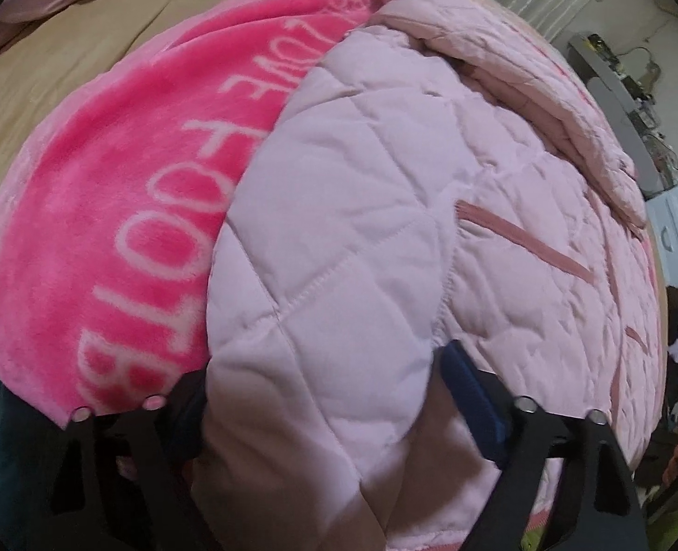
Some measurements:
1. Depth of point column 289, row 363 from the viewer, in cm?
7.6
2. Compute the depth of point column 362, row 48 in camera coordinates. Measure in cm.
13.6
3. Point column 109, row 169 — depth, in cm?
10.1
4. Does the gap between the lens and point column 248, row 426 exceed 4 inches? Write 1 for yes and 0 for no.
0
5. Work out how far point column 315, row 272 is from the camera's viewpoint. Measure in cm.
8.4
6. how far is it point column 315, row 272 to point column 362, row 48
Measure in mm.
151
